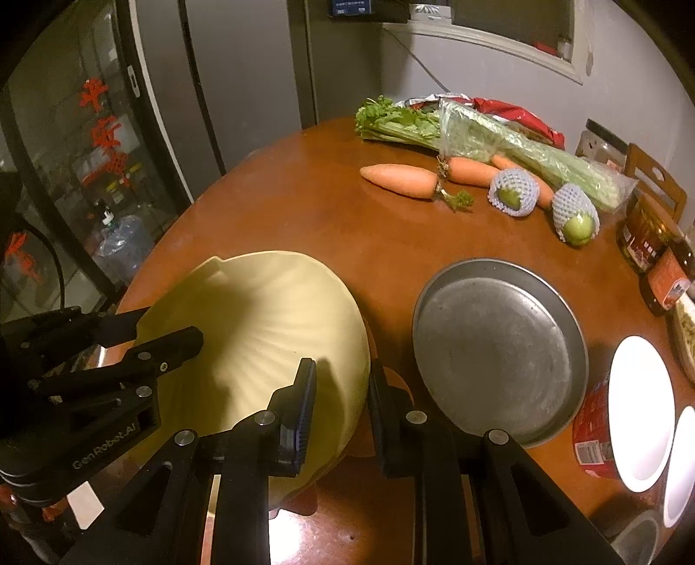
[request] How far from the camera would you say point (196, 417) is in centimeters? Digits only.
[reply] 12.8
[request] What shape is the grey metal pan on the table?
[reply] It is round and shallow with a raised rim.
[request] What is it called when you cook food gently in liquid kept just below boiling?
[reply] Simmering
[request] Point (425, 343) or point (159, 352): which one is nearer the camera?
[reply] point (159, 352)
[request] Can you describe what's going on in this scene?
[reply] Black robotic grippers are reaching over a brown table, near a pale yellow dish with ridges. Carrots, leafy green vegetables and two green items in white foam netting lie at the back, with a metal pan in the middle and jars and tubs along the right. Behind the table are grey panels and a glass door with red characters on it.
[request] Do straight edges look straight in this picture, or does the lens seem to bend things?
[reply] The lens gives a wide-angle view that visibly curves and stretches things towards the edges.
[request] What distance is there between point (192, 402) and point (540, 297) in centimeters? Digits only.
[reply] 25.8
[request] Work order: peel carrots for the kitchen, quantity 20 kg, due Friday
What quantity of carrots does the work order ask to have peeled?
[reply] 20 kg
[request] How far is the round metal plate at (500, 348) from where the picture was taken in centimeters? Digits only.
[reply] 16.2
